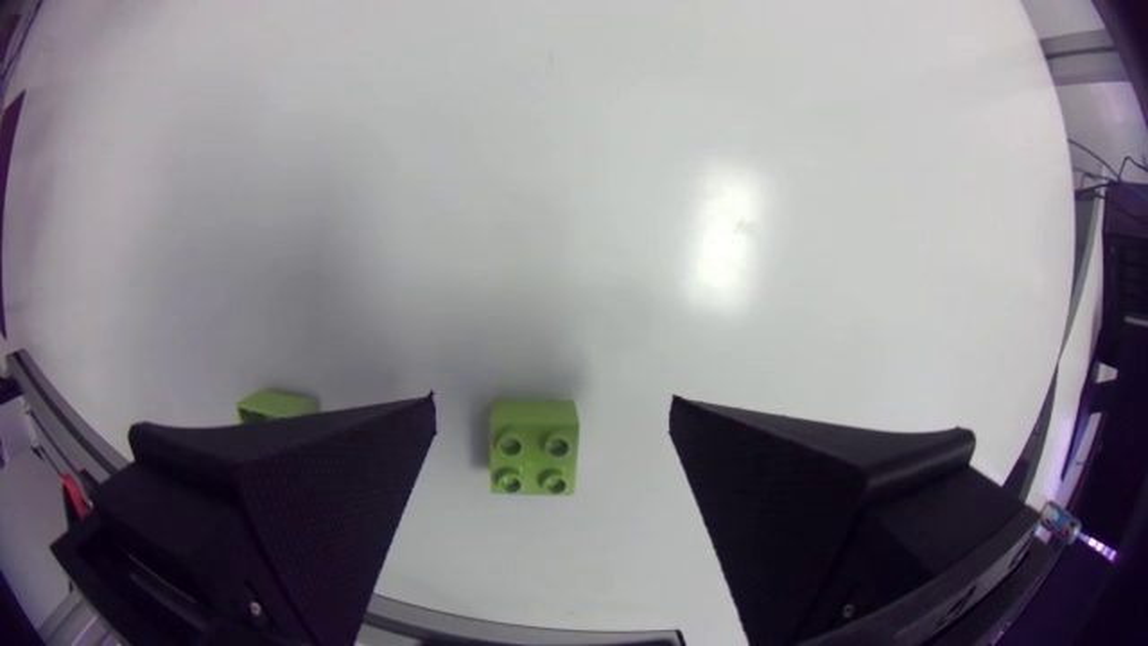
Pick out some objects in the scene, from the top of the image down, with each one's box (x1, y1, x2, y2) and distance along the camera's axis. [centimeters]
green toy block: [237, 389, 317, 423]; 13.2 cm
green toy block: [488, 400, 579, 495]; 13.6 cm

